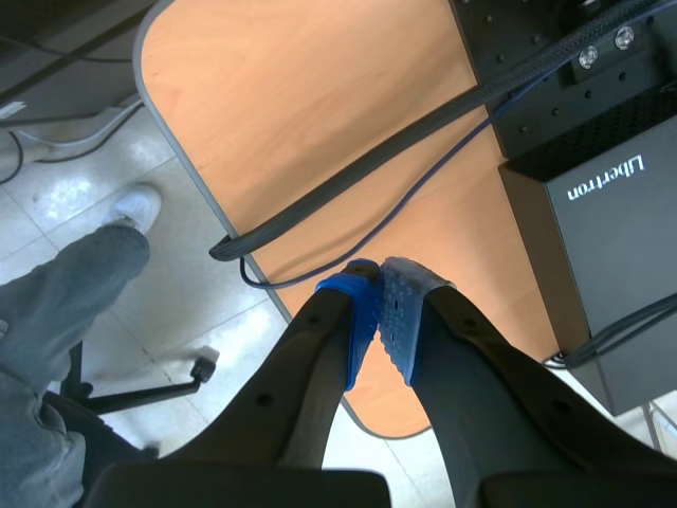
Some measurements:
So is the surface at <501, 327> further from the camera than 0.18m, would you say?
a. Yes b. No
a

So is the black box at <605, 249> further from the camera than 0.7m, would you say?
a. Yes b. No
b

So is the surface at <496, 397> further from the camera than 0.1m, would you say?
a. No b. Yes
a

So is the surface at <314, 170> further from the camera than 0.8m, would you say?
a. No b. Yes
a

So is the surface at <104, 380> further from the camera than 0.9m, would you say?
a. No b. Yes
b

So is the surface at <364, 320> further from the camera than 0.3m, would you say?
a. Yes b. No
b

